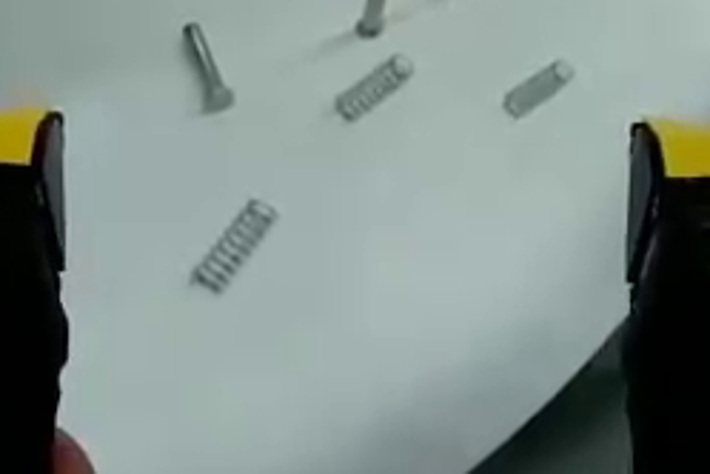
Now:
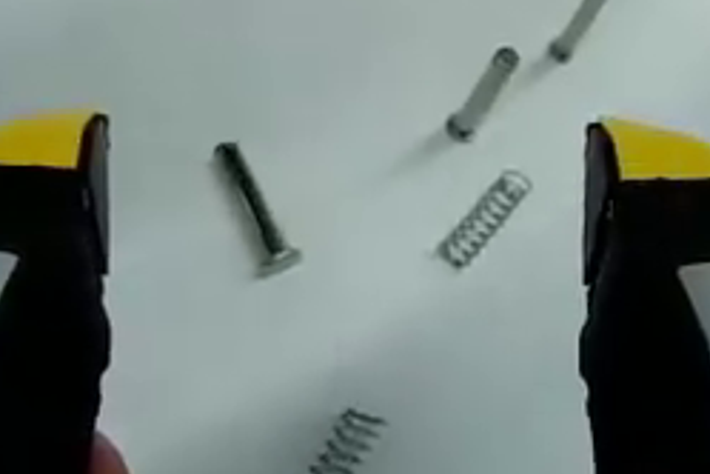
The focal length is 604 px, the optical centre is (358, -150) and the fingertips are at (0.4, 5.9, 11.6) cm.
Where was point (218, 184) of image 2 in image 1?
[181, 52]
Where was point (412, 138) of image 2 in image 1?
[328, 34]
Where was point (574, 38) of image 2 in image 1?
out of view
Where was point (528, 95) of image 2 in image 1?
[428, 11]
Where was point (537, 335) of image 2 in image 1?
[406, 175]
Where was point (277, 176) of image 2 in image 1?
[224, 49]
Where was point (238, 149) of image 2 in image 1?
[199, 28]
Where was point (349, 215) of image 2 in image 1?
[273, 79]
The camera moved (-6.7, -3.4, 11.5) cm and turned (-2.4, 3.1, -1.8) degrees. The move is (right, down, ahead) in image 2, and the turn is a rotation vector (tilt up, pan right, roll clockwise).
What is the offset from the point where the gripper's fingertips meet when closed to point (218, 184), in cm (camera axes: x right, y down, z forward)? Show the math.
Match in image 1: (181, 52)
Lens distortion: too large to triangulate
Depth by eye ≈ 21.6 cm
Right of the camera ≈ -5.7 cm
Down from the camera ≈ 13.6 cm
From the fingertips = (right, down, depth) − fingertips = (-5.7, 13.6, 21.6) − (0.4, 5.9, 11.6) = (-6.1, 7.7, 10.0) cm
Would closing now pinch that exact spot? no
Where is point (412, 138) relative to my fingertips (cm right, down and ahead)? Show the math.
Match in image 1: (328, 34)
Lens distortion: too large to triangulate
Depth by eye ≈ 25.6 cm
Right of the camera ≈ 2.5 cm
Down from the camera ≈ 13.3 cm
From the fingertips = (right, down, depth) − fingertips = (2.5, 13.3, 25.6) − (0.4, 5.9, 11.6) = (2.1, 7.4, 14.0) cm
Would closing now pinch that exact spot? no
